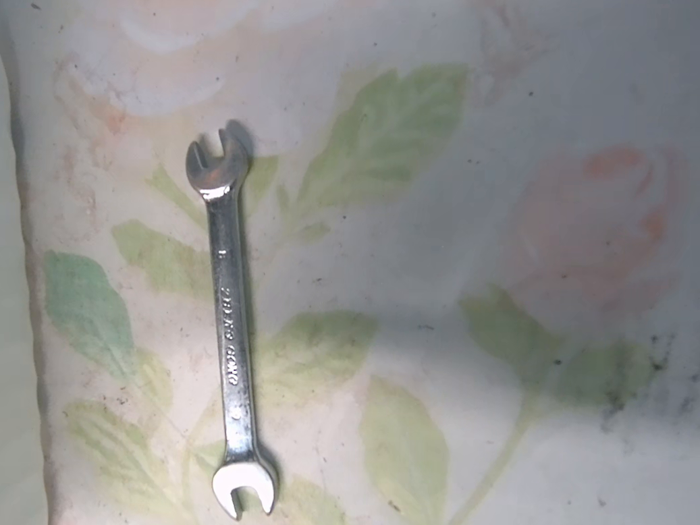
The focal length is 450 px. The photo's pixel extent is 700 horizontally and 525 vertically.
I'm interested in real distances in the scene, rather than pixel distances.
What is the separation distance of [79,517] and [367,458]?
0.388ft

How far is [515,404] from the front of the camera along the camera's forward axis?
0.149m

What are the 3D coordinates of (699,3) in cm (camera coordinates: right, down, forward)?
(8.2, -5.8, 14.4)

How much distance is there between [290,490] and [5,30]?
18.5 centimetres

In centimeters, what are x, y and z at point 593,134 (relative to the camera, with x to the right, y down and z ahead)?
(6.2, -3.1, 14.6)

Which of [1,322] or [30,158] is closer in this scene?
[1,322]

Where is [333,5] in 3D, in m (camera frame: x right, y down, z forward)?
(-0.007, -0.070, 0.146)

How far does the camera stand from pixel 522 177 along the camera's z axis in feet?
0.481

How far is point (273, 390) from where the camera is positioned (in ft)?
0.495

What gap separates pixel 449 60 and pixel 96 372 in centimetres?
15.1

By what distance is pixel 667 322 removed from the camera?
0.147 meters

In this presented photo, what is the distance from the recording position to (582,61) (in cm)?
14.5

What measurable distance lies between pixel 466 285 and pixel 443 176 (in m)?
0.031

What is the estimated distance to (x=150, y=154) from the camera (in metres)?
0.149

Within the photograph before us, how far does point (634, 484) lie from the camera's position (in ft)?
0.489

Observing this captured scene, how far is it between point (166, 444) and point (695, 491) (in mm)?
161

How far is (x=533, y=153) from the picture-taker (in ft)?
0.480

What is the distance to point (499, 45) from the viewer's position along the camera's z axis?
0.145 metres

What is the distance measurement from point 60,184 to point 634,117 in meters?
0.176
